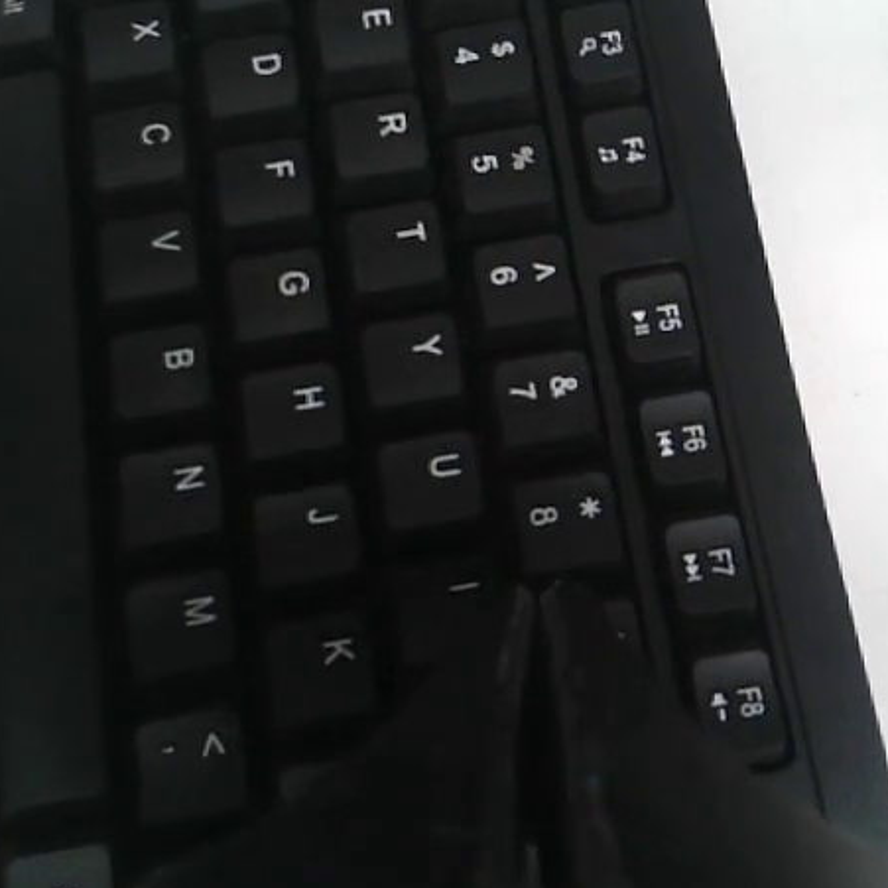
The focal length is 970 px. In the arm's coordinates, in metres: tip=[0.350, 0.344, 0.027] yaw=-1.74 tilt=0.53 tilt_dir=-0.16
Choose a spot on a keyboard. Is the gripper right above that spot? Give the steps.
Keyboard: at (373, 319)
Going straight down, the gripper lands at: (531, 694)
Error right in the image ≈ -0.025 m
Error up in the image ≈ 0.056 m
Image right, in the arm's axes = (cos(yaw), sin(yaw)) = (cos(-1.74), sin(-1.74)) = (-0.168, -0.986)
Image up, in the arm's axes = (-sin(yaw), cos(yaw)) = (0.986, -0.168)
Move = error right · image right + error up · image up = -0.025 · (-0.168, -0.986) + 0.056 · (0.986, -0.168) = (0.059, 0.015) m
New position = tip + move = (0.350, 0.344) + (0.059, 0.015) = (0.409, 0.359) m
Length of the move = √(0.059² + 0.015²) = 0.061 m
Lined up (within 0.02 m)? 0.061 ≥ 0.02, so no
